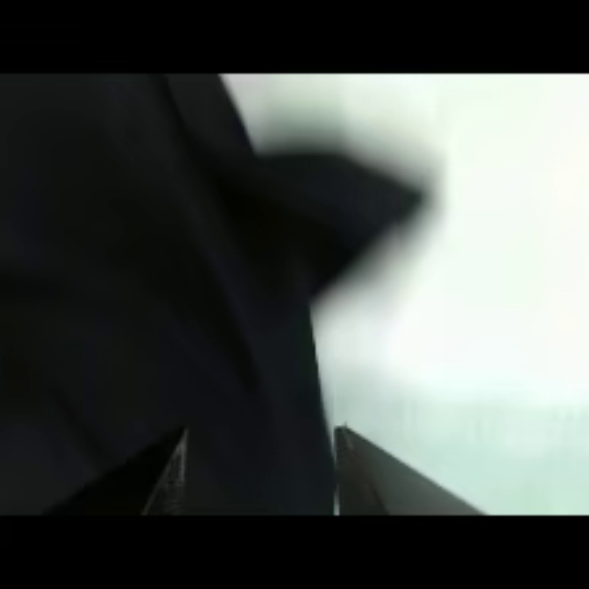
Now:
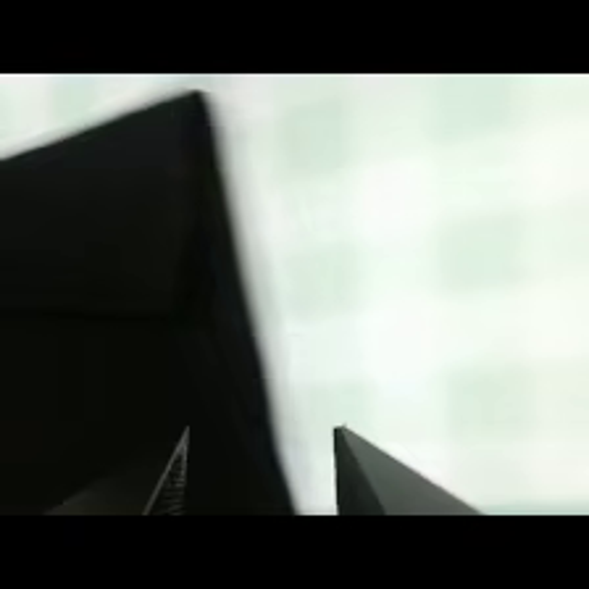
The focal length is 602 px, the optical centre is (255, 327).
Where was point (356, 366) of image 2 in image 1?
[472, 142]
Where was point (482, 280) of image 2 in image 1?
out of view
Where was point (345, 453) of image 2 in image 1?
on the gripper
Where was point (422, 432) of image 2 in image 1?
[556, 235]
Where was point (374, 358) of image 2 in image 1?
[502, 129]
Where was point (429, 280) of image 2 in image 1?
out of view
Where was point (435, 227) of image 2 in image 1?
out of view
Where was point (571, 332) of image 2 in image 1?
out of view
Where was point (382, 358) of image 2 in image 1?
[515, 129]
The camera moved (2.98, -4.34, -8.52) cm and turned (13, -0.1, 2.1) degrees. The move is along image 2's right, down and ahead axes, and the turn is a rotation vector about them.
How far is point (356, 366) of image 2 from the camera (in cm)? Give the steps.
In image 1: (472, 142)
Lens distortion: small
With the camera's turn undone = (472, 142) rotated by (-13, 0.1, -2.1) degrees = (460, 277)
Disparity in x = 460 - 356 = 104 px
Pixels from centre = 460 - 255 = 205 px
Depth = (focal length * move right - pixels from centre * move ahead) / disparity = (602 * 2.98 - 205 * (-8.52)) / 104 = (1793.96 - (-1746.6)) / 104 = 3540.56 / 104 = 34.0 cm
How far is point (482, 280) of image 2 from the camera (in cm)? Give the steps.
In image 1: out of view, so can't triangulate
Depth ≈ 30.6 cm
